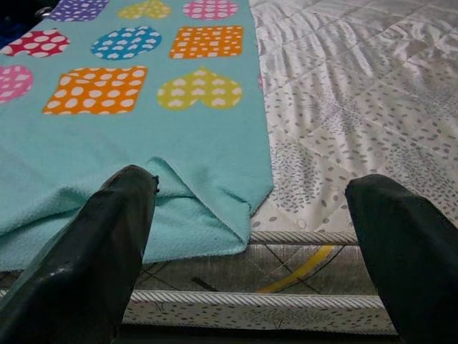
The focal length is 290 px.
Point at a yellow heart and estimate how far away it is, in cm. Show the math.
Position in the image: (217, 91)
Opposite edges: (158, 89), (240, 87)
Span in the image = sqrt((240 - 158)^2 + (89 - 87)^2) = 82 px
Physical span: about 12.8 cm
Depth = focal length * physical span / span in the image = 290 * 12.8 / 82 = 45.3 cm
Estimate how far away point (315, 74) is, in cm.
48.6
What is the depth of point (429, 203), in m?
0.074
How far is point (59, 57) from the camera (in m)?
0.540
